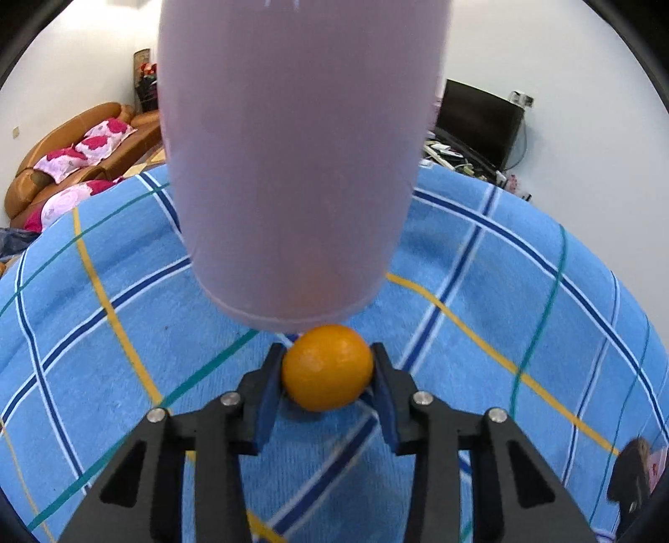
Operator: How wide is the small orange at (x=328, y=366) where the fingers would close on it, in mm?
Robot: My estimate is 37 mm.
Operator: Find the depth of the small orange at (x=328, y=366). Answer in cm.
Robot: It's roughly 8.9 cm from the lens.
